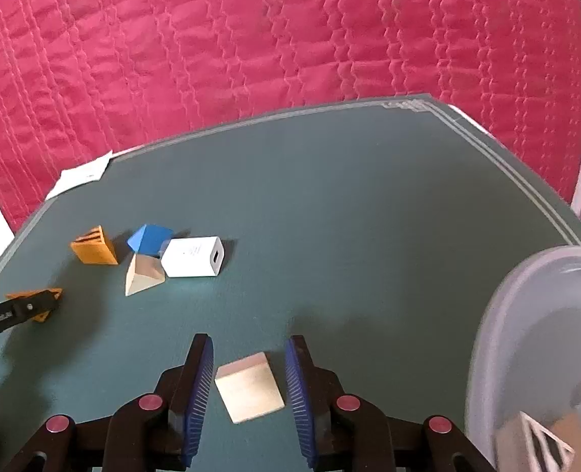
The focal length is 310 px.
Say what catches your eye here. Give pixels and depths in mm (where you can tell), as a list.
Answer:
- pale wooden block [249, 387]: 146 mm
- clear plastic bowl [499, 324]

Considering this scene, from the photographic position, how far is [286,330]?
0.624 feet

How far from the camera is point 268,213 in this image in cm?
29.5

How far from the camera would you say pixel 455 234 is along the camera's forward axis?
232 millimetres

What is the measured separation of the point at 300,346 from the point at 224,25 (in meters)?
0.563

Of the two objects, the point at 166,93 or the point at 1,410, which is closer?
the point at 1,410

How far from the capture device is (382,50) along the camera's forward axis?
1.591 feet

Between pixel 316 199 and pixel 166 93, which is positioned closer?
pixel 316 199

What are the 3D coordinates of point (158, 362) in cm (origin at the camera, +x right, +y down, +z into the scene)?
(-8.6, 8.4, 18.1)

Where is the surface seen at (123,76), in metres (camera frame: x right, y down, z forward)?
(-0.318, -0.331, 0.502)

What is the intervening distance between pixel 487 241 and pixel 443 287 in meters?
0.070

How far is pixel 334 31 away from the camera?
18.44 inches

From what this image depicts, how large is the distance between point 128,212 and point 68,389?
24.1cm

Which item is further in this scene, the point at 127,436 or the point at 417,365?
the point at 417,365

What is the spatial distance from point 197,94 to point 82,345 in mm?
494

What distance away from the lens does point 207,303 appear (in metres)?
0.217

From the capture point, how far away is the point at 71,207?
0.416m

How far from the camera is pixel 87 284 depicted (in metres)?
0.256
